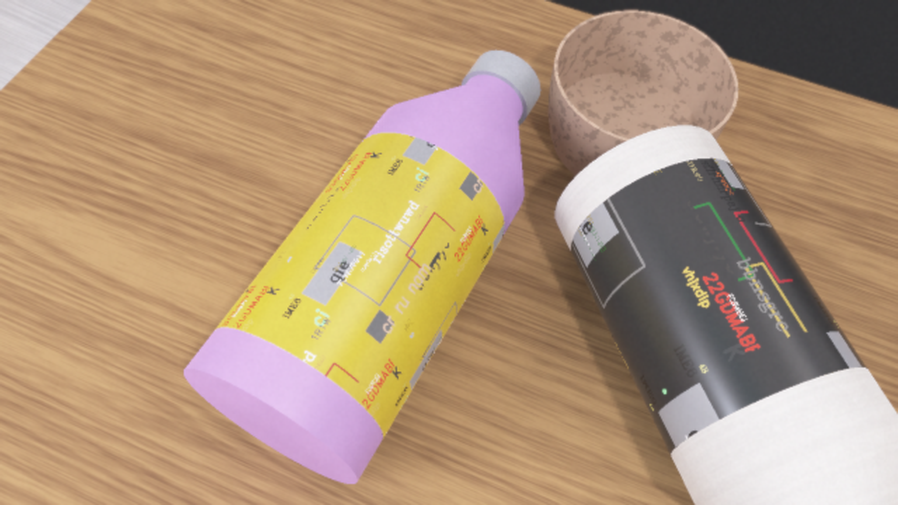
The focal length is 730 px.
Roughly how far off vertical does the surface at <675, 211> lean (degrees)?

72

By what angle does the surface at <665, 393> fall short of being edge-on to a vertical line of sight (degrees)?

15

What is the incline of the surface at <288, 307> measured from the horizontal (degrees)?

11

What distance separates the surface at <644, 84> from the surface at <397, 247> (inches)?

7

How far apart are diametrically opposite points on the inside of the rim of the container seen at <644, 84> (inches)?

3

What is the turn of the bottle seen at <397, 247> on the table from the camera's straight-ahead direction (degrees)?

25

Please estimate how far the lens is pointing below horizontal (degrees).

59

